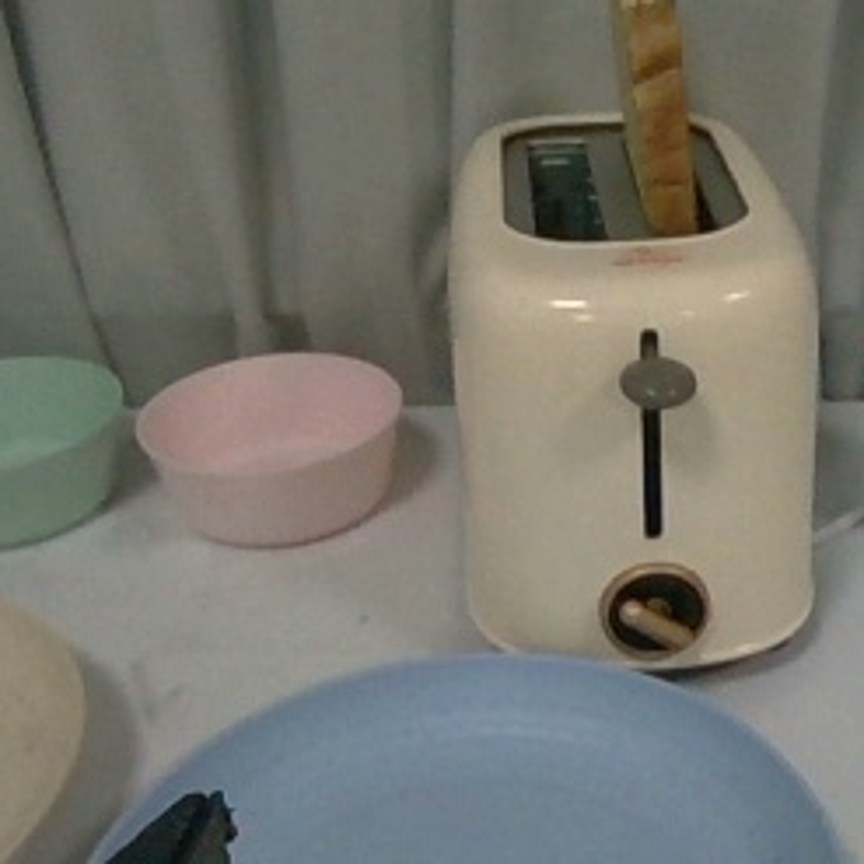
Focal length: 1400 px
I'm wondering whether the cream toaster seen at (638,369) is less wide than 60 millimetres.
no

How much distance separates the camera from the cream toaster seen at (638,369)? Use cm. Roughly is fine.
45 centimetres

